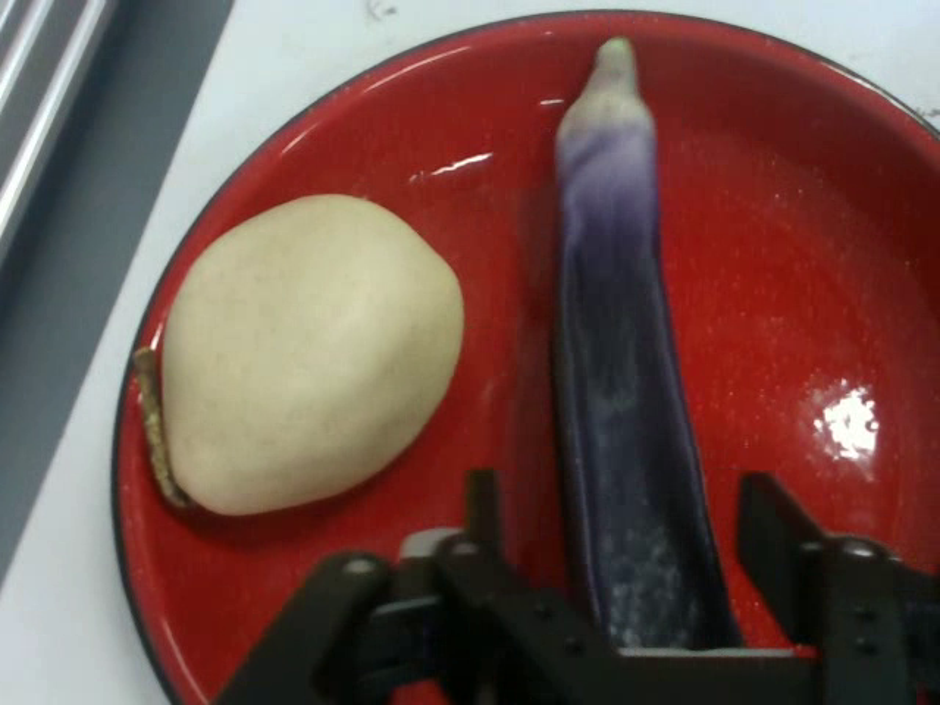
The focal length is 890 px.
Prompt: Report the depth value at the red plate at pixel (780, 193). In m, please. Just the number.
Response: 0.264

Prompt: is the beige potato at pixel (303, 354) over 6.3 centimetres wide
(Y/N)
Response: Y

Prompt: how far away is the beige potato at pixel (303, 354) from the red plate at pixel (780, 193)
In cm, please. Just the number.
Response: 15.0

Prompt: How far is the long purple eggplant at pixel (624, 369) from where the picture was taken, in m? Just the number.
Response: 0.223

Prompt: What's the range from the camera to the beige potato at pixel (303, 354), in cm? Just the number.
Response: 20.7

